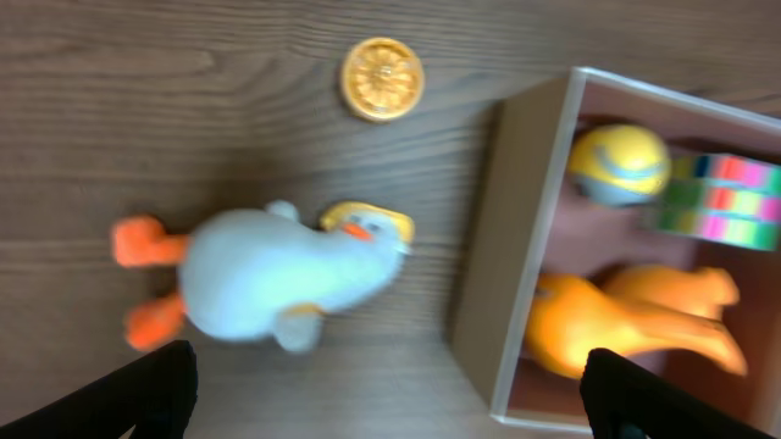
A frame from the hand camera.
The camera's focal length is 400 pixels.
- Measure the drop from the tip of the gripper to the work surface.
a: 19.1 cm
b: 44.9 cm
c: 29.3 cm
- a
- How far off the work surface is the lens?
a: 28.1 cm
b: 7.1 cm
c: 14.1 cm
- a
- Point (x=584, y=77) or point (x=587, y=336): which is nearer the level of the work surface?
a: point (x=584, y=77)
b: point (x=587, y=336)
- b
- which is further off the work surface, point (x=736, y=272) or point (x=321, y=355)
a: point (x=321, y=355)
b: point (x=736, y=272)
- b
